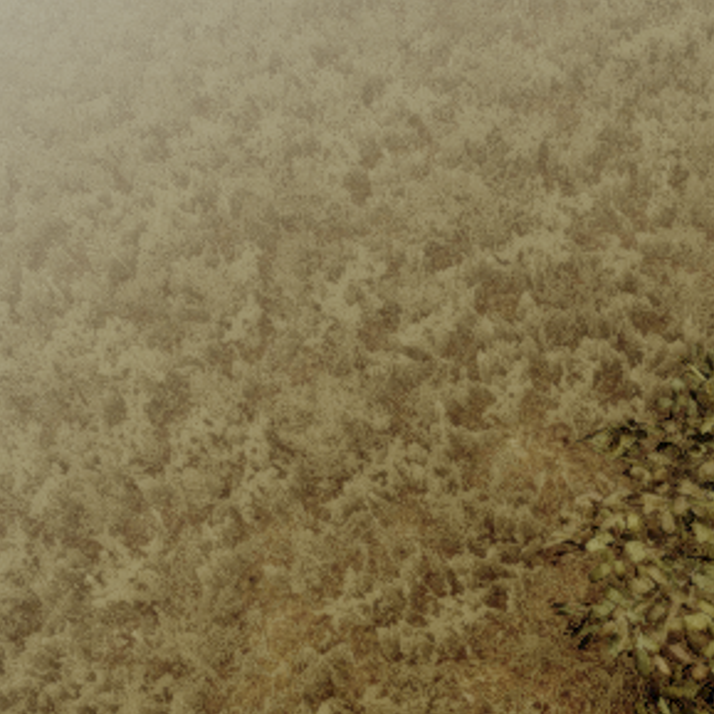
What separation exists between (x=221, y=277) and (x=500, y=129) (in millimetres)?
3097

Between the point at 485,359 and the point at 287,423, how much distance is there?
1.69 metres

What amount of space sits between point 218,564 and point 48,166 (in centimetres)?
604

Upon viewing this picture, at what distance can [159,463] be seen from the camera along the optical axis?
685 centimetres

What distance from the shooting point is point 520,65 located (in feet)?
26.6

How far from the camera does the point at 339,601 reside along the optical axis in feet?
17.2

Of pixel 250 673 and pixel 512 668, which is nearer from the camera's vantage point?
pixel 512 668

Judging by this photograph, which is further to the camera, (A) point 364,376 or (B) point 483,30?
(B) point 483,30

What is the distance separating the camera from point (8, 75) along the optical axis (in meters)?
11.6

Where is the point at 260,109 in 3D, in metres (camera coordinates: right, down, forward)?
(-1.14, -2.89, 8.82)

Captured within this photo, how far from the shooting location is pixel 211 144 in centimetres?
917

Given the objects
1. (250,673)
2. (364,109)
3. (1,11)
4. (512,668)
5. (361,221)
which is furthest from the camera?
(1,11)

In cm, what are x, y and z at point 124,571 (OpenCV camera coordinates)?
(-165, 147, 558)

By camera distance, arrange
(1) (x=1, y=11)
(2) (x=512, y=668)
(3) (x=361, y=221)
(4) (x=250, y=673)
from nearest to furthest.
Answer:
1. (2) (x=512, y=668)
2. (4) (x=250, y=673)
3. (3) (x=361, y=221)
4. (1) (x=1, y=11)

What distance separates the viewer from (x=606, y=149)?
7328 millimetres

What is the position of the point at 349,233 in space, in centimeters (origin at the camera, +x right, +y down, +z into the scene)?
(-11, -126, 776)

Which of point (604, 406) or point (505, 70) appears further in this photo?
point (505, 70)

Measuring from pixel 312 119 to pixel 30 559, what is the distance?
565cm

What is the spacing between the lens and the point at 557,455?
5.90 metres

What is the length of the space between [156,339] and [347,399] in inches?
94.4

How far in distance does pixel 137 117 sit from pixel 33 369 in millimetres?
3822

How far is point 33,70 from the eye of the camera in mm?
10790

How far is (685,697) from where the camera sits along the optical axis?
3817 mm
